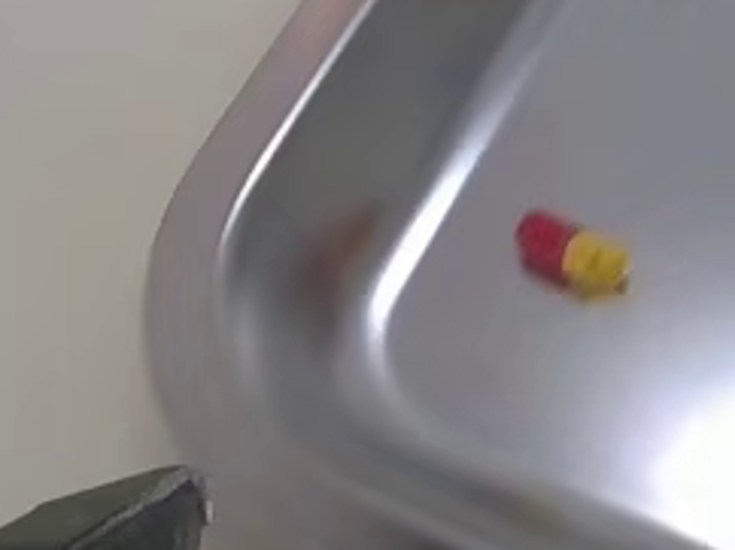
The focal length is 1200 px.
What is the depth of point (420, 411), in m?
0.18
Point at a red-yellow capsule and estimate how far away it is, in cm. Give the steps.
Position in the image: (563, 253)
Edge pixels: (517, 234), (627, 279)
Span in pixels = √((627 − 517)² + (279 − 234)²) = 119 px
Actual span ≈ 1.8 cm
Distance = focal length × actual span / span in pixels = 1200 × 1.8 / 119 = 18.2 cm
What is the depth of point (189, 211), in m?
0.17
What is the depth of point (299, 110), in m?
0.17
